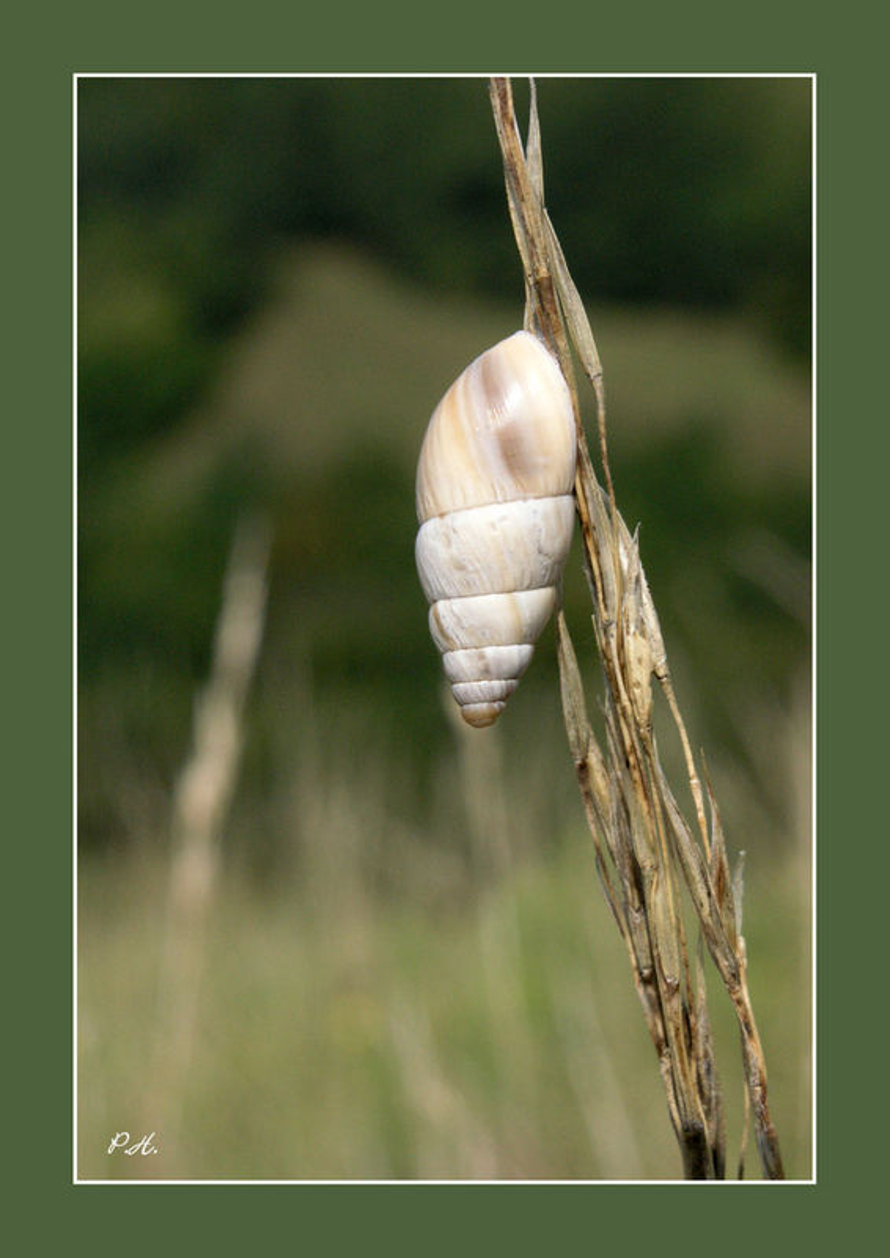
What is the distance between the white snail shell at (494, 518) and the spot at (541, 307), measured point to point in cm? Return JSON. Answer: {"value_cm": 1.3}
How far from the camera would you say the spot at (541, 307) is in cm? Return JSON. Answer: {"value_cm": 9.7}
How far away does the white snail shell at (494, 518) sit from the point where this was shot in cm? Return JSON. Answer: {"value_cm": 9.7}
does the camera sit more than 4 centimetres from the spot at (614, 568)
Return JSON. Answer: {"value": true}
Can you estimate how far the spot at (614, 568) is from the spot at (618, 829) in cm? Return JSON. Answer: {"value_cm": 1.5}
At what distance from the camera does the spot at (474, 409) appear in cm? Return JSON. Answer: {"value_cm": 9.9}
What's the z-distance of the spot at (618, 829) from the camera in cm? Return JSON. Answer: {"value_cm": 9.4}
